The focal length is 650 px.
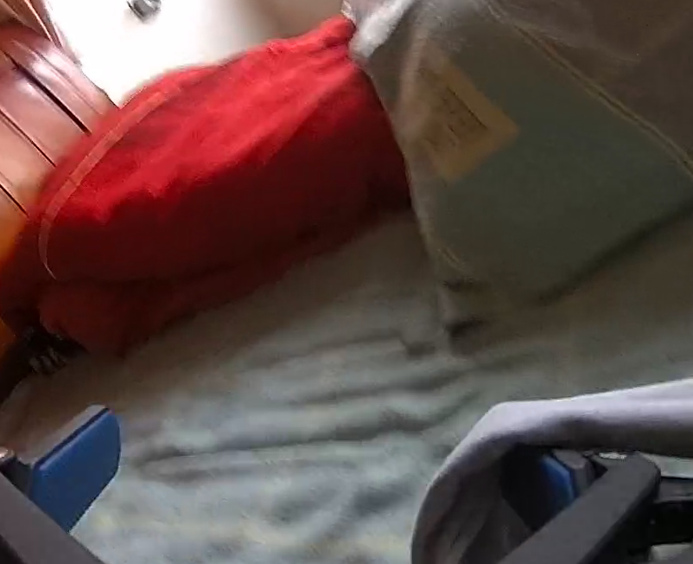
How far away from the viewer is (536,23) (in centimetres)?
33.1

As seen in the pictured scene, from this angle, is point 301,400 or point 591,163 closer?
point 591,163

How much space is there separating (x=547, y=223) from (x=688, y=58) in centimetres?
11.5

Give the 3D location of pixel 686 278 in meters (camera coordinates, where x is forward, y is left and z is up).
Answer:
(0.267, -0.156, 0.001)

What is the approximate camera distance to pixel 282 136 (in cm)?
54.4

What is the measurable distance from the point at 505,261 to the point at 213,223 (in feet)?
1.03

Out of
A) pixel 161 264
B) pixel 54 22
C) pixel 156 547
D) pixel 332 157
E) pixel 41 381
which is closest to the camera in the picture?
pixel 156 547

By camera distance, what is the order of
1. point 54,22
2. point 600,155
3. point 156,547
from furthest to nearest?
point 54,22, point 156,547, point 600,155

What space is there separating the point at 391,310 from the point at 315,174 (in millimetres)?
167

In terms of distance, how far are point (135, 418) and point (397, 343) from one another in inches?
10.60

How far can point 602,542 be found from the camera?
0.241 ft

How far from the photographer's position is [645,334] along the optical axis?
260 mm

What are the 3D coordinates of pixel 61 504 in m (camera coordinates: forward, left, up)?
(0.109, 0.053, -0.043)

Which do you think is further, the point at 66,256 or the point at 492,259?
the point at 66,256

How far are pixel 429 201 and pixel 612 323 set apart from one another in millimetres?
139

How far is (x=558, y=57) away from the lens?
31.8 cm

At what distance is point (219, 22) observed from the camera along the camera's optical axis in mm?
1950

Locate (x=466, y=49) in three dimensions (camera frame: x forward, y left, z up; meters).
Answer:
(0.364, -0.073, 0.137)

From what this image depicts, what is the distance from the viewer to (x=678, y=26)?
278 mm

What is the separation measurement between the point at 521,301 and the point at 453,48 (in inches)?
6.25

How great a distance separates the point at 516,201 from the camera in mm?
335

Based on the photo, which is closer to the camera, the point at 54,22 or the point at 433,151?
the point at 433,151

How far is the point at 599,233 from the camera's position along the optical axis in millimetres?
315
